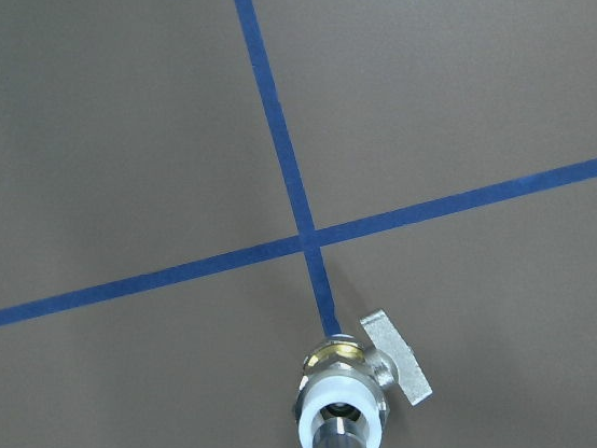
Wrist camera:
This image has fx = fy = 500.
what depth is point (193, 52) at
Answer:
about 29.5 cm
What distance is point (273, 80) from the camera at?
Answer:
about 29.1 cm
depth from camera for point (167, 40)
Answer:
about 29.7 cm
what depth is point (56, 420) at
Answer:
about 31.2 cm
